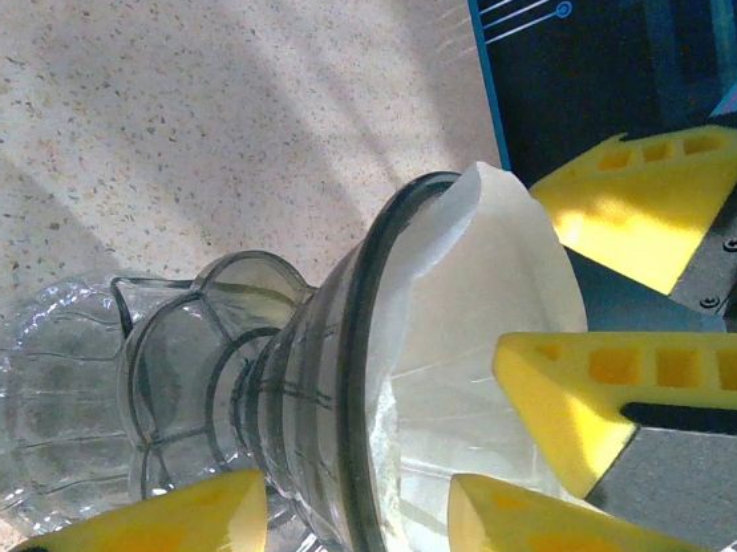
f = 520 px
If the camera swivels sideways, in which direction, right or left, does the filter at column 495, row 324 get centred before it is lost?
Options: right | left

right

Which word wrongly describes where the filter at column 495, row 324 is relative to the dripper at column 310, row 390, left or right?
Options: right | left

left

